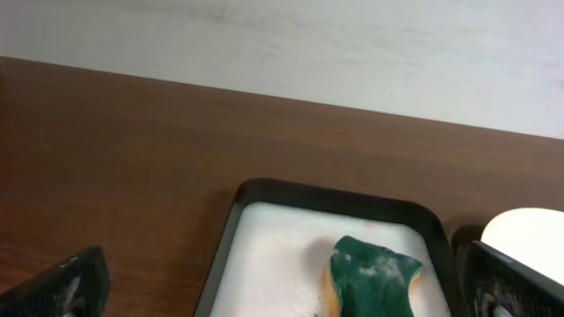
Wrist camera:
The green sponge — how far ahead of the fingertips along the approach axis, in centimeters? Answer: 12.2 cm.
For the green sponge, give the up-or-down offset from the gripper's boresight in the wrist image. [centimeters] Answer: Down 13.6 cm.
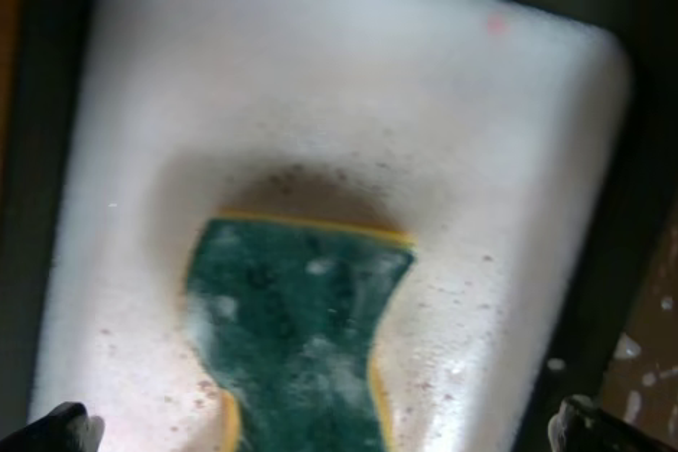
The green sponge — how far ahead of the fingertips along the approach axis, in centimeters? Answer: 5.9 cm.
